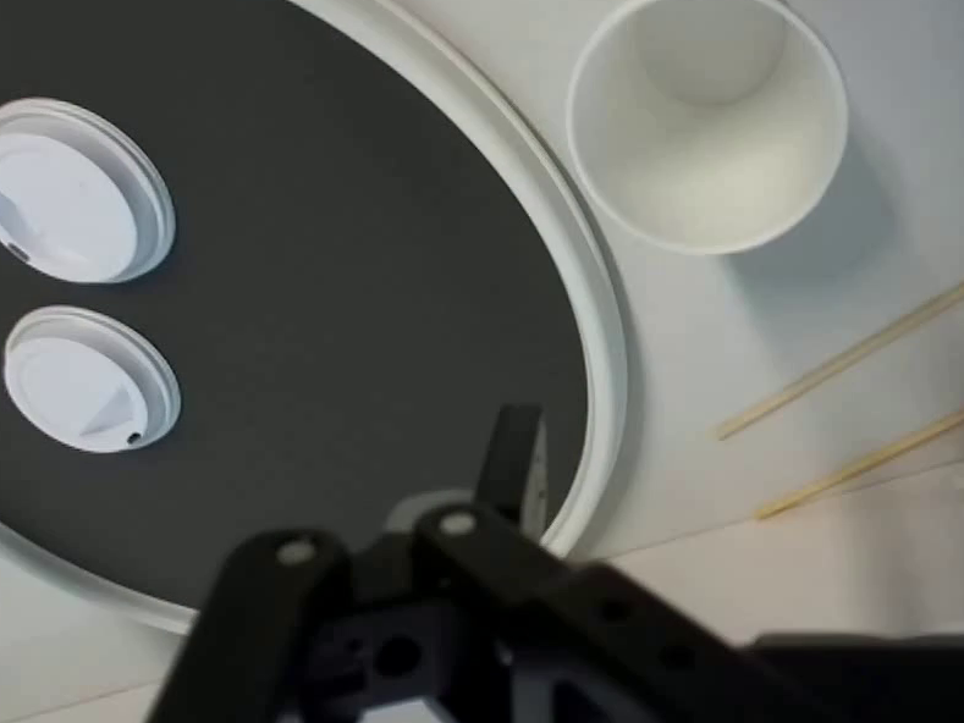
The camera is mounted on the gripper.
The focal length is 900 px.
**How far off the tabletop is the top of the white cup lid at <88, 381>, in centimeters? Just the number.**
4.0

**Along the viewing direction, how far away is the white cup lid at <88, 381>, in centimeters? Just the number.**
47.0

